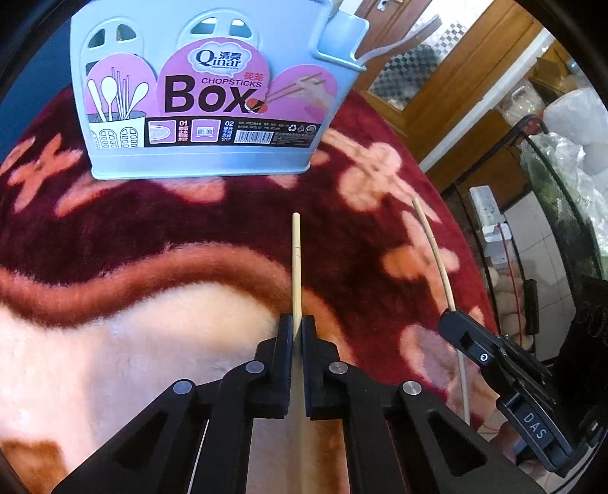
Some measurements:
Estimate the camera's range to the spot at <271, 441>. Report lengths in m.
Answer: 0.090 meters
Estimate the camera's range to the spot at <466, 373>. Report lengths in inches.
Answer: 6.0 inches
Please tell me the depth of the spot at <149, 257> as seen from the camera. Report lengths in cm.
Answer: 10.9 centimeters
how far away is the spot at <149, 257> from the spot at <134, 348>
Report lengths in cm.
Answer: 4.9 centimeters
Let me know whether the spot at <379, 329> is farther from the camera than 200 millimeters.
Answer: no
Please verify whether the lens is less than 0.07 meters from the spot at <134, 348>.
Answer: no
